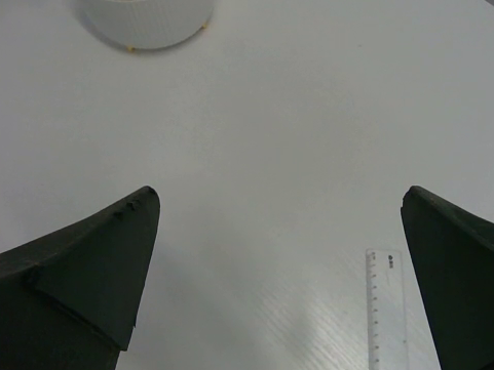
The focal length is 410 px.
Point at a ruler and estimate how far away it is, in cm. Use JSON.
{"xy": [386, 316], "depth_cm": 35.6}
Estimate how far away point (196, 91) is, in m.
0.444
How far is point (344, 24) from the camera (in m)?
0.498
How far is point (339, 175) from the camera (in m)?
0.411
